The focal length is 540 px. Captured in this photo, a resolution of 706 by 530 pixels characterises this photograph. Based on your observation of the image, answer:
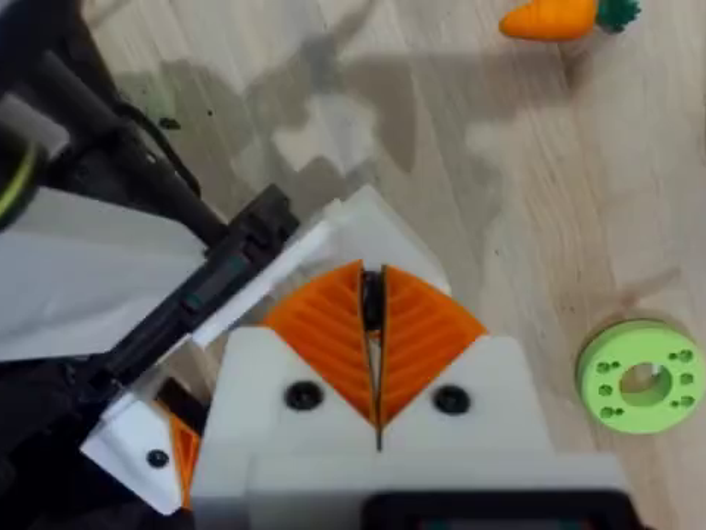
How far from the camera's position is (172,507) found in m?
0.25

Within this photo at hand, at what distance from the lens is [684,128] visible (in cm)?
35.3

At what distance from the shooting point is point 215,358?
1.418 ft

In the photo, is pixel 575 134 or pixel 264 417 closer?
pixel 264 417

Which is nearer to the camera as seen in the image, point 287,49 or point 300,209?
point 287,49

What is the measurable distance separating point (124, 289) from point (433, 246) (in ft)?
0.83

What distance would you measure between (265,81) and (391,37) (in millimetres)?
89

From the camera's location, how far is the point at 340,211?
0.20 meters

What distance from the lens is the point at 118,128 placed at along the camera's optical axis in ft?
0.69

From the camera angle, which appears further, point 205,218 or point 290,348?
point 205,218

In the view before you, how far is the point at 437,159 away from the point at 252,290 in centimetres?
21.3

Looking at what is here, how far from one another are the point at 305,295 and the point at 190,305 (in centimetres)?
5.1

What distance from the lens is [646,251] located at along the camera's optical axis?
380mm

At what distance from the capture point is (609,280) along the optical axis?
389mm

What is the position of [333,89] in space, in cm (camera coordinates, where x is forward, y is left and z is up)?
(36.1, 1.3, 11.9)

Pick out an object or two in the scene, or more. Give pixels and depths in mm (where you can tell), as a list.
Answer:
- carrot [556, 18]
- green disc [640, 379]: 410 mm
- plain white holder [393, 234]: 205 mm

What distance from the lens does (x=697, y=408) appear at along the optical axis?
416 millimetres

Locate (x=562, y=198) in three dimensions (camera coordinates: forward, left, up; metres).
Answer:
(0.373, -0.147, 0.047)
